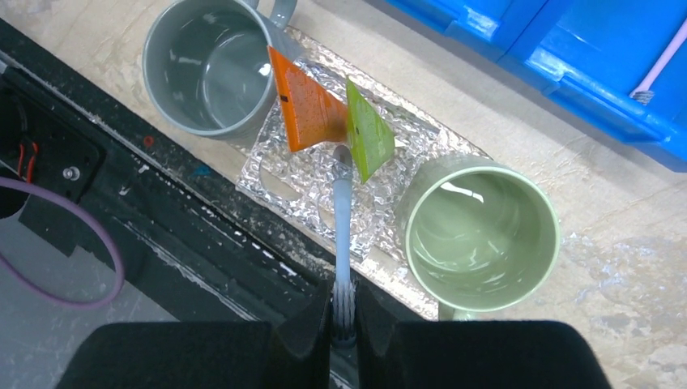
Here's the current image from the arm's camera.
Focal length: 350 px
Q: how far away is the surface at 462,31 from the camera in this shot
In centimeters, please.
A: 23.8 cm
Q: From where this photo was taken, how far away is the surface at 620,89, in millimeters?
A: 266 mm
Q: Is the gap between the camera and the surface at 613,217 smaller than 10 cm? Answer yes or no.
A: no
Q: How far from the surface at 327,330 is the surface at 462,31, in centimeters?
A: 22.2 cm
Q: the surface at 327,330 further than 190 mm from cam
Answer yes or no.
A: no
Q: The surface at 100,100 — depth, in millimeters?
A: 336 mm
